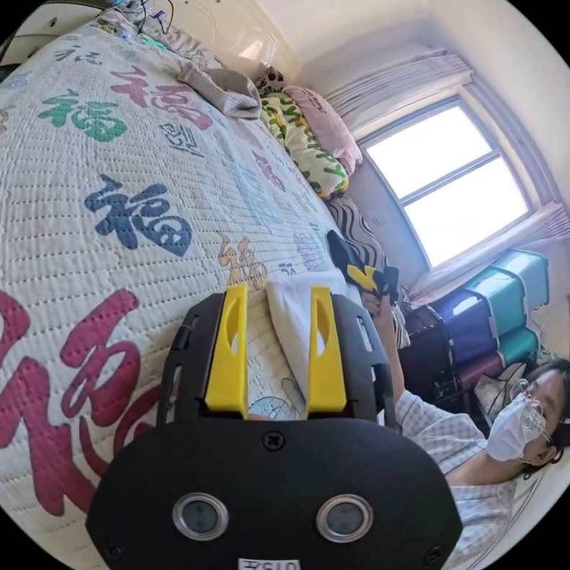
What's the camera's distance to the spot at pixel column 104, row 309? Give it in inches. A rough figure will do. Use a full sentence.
Measured from the camera, the spot at pixel column 104, row 309 is 3 inches away.
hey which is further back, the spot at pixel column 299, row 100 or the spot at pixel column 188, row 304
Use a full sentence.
Between the spot at pixel column 299, row 100 and the spot at pixel column 188, row 304, the more distant from the lens is the spot at pixel column 299, row 100.
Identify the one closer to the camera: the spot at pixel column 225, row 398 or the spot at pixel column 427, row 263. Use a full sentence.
Of the spot at pixel column 225, row 398 and the spot at pixel column 427, row 263, the lower depth value goes to the spot at pixel column 225, row 398.
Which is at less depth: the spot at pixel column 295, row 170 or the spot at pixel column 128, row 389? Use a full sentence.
Between the spot at pixel column 295, row 170 and the spot at pixel column 128, row 389, the one closer to the camera is the spot at pixel column 128, row 389.
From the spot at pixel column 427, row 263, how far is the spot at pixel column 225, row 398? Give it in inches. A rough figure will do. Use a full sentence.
Going straight from the spot at pixel column 427, row 263 to the spot at pixel column 225, row 398 covers 80 inches.
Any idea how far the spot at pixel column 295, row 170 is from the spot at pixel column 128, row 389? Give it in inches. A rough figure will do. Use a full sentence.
Taking depth into account, the spot at pixel column 295, row 170 and the spot at pixel column 128, row 389 are 45 inches apart.
